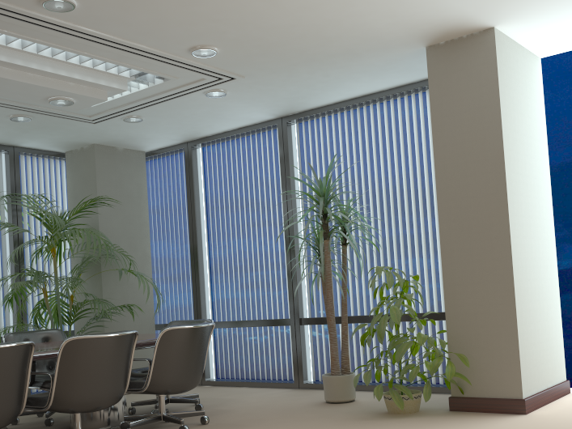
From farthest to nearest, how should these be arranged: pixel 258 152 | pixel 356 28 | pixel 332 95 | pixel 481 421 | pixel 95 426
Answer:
pixel 258 152 → pixel 332 95 → pixel 95 426 → pixel 356 28 → pixel 481 421

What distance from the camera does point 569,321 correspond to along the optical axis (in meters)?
29.7

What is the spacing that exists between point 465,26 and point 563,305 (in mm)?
26773

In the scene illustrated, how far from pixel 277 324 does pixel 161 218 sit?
2.45 metres

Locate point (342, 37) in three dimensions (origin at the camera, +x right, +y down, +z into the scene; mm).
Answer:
(450, -1393, 5758)

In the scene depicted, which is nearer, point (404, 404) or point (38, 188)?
point (404, 404)

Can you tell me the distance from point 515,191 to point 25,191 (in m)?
5.95

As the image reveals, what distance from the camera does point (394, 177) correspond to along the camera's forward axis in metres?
7.35

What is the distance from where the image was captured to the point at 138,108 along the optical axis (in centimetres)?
741

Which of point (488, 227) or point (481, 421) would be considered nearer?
point (481, 421)

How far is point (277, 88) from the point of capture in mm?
7025

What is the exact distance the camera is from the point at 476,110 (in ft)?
18.9

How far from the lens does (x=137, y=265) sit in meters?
9.09

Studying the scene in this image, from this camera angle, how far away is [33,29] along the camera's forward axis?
17.1 feet

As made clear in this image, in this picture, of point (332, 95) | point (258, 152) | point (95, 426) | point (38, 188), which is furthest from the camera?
point (38, 188)

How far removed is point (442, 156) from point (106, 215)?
15.0 feet

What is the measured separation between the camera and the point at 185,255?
920 centimetres

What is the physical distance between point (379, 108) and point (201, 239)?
113 inches

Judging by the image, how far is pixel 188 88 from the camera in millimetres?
6802

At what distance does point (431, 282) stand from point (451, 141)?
66.9 inches

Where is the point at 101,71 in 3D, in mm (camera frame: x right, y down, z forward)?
(-1569, -1209, 6223)

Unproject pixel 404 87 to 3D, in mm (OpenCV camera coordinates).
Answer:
(1173, -1250, 7165)

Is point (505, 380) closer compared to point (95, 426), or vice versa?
point (505, 380)
